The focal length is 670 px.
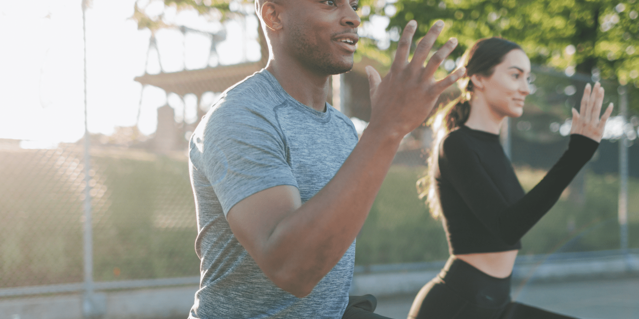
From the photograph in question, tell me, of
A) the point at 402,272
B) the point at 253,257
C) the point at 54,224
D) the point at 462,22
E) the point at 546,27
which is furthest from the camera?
the point at 546,27

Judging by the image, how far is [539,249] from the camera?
469 inches

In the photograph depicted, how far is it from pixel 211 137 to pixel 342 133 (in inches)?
21.7

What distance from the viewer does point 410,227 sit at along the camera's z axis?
10.6m

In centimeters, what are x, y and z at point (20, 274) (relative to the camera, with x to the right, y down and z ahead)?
(-323, 125, 751)

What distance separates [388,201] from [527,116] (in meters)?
3.02

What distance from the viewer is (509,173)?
318 centimetres

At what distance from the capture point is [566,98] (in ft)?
38.9

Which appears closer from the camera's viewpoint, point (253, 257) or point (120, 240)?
point (253, 257)

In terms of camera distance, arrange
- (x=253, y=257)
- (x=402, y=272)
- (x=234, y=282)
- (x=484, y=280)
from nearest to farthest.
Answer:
(x=253, y=257)
(x=234, y=282)
(x=484, y=280)
(x=402, y=272)

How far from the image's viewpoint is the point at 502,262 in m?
3.04

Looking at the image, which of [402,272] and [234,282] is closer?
[234,282]

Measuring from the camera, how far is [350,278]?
1.93 metres

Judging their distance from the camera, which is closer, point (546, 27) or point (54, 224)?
point (54, 224)

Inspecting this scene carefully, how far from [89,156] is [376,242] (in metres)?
4.54

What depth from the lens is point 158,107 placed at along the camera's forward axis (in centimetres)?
776

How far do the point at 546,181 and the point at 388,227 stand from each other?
7.87m

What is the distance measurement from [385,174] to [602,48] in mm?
18319

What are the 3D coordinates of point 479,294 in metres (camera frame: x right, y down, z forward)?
(0.72, 0.60, 2.96)

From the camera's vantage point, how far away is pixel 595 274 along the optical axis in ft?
39.2

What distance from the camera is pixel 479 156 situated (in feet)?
10.1

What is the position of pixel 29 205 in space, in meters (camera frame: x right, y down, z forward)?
(-3.36, 0.53, 8.08)

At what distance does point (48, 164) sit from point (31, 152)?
0.22m
